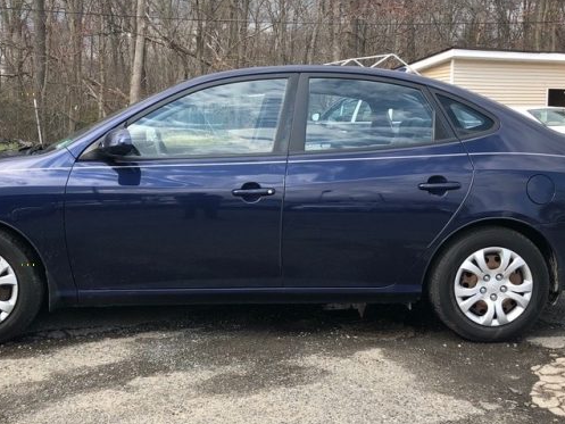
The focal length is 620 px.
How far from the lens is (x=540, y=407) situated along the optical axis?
121 inches

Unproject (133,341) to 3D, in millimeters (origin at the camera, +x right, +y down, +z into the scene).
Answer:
(-919, 799, 3765)

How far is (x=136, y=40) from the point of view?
22.7 metres

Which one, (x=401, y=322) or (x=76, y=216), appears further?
(x=401, y=322)

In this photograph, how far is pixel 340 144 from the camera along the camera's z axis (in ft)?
12.4

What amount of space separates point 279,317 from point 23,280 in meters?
1.68

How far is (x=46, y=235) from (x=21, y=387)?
87cm

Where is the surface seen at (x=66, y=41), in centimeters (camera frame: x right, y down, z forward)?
(-955, -753, 2672)

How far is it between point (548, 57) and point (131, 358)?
19.7m

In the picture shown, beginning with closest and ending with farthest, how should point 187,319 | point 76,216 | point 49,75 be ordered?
point 76,216, point 187,319, point 49,75

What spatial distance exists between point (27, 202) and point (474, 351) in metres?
2.78

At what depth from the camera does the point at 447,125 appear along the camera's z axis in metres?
3.87

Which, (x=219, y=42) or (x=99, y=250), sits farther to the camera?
(x=219, y=42)

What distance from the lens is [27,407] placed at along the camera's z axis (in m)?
2.92

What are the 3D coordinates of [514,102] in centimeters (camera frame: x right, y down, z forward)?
(733, -346, 1997)

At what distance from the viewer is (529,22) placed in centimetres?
2910

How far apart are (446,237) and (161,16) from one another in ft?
80.8

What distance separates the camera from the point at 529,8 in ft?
95.8

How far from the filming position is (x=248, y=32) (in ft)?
90.1

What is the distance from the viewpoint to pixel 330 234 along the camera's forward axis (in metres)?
3.67

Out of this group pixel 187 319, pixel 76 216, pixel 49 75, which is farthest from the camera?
pixel 49 75

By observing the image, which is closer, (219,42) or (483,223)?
(483,223)

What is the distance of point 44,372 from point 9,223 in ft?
2.89
